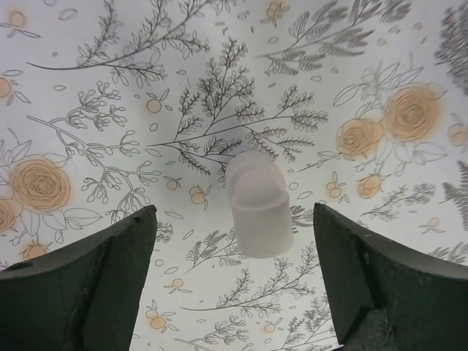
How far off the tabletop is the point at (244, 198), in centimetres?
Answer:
4.9 centimeters
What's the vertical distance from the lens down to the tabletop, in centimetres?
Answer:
19.3 centimeters
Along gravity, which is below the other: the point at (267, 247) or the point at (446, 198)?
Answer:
the point at (446, 198)
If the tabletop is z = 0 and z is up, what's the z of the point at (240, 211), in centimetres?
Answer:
5.1 centimeters
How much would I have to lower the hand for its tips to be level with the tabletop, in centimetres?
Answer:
5.6 centimeters
